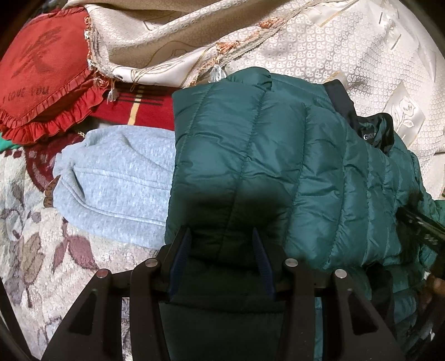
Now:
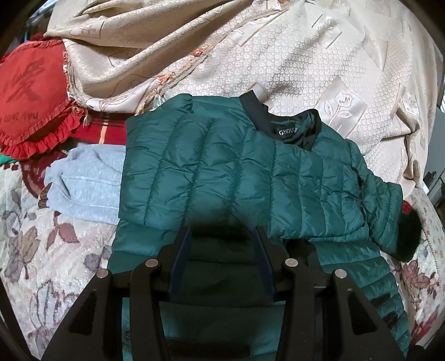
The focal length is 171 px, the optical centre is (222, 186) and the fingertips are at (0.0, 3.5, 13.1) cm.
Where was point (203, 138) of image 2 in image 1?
[303, 131]
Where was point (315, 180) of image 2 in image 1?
[393, 193]
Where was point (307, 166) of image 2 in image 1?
[390, 177]
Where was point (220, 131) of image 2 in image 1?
[322, 123]
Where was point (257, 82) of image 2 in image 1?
[339, 72]
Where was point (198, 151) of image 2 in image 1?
[299, 149]
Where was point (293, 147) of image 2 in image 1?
[379, 153]
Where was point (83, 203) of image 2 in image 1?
[103, 211]
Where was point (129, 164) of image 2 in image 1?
[187, 158]
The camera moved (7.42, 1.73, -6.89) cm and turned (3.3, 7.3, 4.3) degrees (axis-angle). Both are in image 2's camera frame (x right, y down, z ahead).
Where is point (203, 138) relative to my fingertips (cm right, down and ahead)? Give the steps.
In image 1: (303, 131)
Lens distortion: too large to triangulate
Depth ≈ 21.2 cm
Right of the camera ≈ -2.4 cm
Down from the camera ≈ -6.1 cm
Offset = (right, down, depth) − fingertips = (-2.4, -6.1, 21.2) − (0.0, 3.5, 13.1) = (-2.4, -9.6, 8.1) cm
Would the fingertips close on that exact spot? no
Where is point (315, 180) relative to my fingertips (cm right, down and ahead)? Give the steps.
In image 1: (393, 193)
Lens distortion: too large to triangulate
Depth ≈ 24.0 cm
Right of the camera ≈ 14.6 cm
Down from the camera ≈ -1.0 cm
Offset = (right, down, depth) − fingertips = (14.6, -1.0, 24.0) − (0.0, 3.5, 13.1) = (14.6, -4.5, 10.9) cm
Would the fingertips close on that exact spot? no
